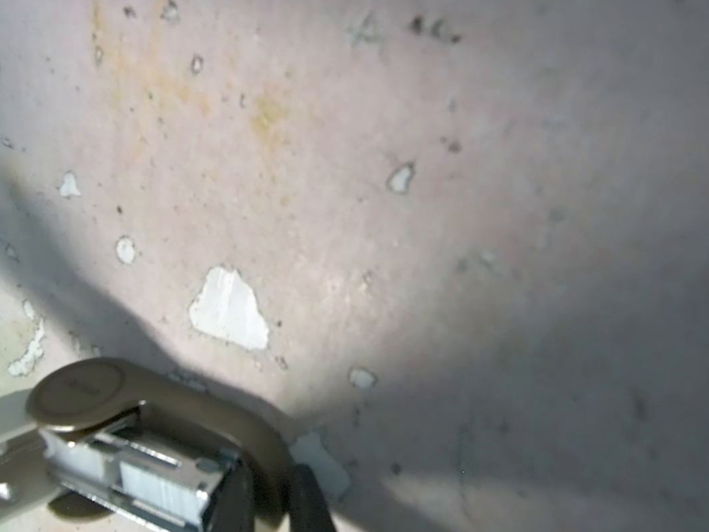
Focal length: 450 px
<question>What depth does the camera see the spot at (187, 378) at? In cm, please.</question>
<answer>I'd estimate 10.7 centimeters.</answer>
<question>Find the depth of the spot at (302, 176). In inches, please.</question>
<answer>It's 3.1 inches away.</answer>
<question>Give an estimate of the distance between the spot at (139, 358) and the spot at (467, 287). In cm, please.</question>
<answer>Just about 8.5 centimeters.</answer>
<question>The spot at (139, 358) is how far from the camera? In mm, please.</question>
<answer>The camera is 113 millimeters from the spot at (139, 358).</answer>
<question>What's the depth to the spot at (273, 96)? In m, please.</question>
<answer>It's about 0.076 meters away.</answer>
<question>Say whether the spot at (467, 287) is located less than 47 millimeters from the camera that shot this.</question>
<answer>No</answer>
